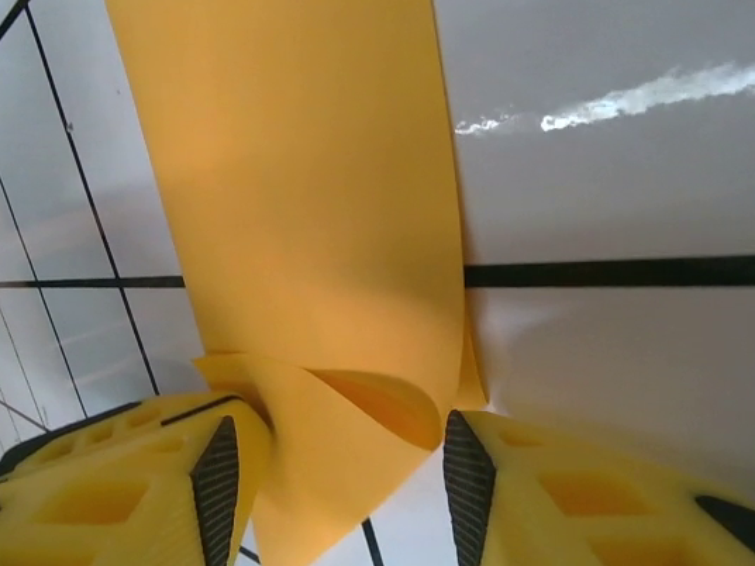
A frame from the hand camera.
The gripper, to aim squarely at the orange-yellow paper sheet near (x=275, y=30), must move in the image up.
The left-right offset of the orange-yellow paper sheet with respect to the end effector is 1.3cm to the left.
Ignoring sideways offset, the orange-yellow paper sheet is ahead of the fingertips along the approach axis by 4.6cm.
